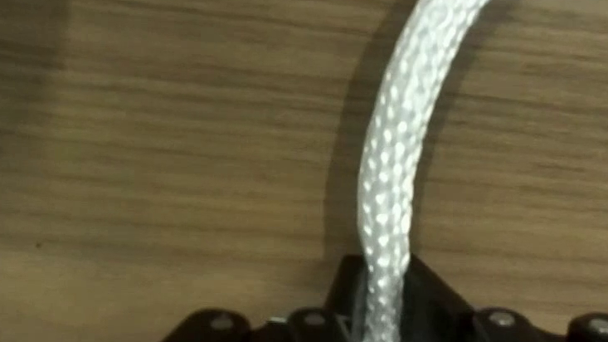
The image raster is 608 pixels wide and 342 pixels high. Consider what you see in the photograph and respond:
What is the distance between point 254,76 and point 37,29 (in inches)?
2.17

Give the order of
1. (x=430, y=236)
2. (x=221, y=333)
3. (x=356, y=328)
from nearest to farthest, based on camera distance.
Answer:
(x=221, y=333)
(x=356, y=328)
(x=430, y=236)

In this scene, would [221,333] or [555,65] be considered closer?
[221,333]

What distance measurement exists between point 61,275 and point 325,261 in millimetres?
74

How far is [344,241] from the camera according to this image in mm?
172

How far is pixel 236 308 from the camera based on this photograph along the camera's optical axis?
173 millimetres

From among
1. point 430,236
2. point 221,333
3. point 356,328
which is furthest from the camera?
point 430,236

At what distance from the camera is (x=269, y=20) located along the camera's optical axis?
0.156 m

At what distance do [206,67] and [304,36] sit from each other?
0.026 metres

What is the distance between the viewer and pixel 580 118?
0.170 m

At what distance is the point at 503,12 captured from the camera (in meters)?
0.162

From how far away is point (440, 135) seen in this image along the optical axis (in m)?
0.167

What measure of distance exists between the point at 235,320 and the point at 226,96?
6.2 cm

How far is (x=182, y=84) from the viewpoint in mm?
157

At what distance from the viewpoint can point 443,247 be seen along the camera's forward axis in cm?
17.5

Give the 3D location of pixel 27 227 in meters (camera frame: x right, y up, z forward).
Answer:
(-0.075, -0.015, 0.161)

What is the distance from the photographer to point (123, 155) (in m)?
0.160

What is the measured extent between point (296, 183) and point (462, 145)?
0.152 feet

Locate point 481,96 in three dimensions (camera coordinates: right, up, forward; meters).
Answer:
(0.047, 0.019, 0.166)

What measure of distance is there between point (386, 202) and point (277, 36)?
5.1cm

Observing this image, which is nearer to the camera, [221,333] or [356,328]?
[221,333]

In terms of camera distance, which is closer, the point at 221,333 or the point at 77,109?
the point at 221,333

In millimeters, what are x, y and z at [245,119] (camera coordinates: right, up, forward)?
(-16, 14, 161)
